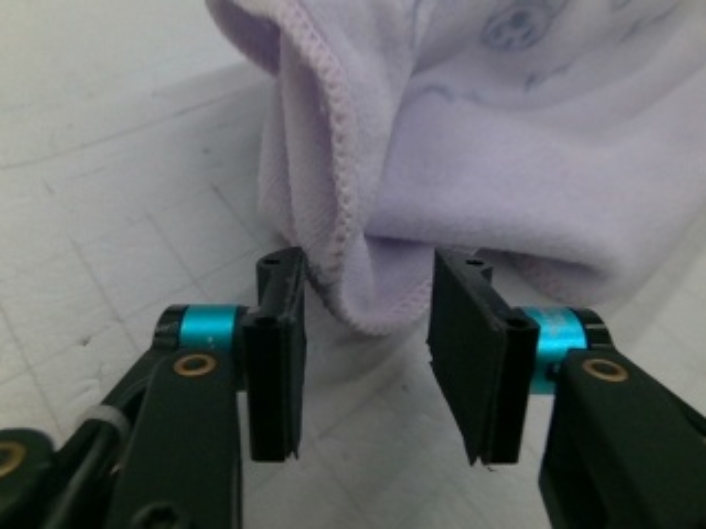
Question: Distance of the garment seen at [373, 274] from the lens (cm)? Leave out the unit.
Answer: 10.9

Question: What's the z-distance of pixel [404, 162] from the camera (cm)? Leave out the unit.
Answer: 13.5

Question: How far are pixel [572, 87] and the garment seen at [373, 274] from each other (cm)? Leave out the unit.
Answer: 11.5

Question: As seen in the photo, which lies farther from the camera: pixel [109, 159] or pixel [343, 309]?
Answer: pixel [109, 159]

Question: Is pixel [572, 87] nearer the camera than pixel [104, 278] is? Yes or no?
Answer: no

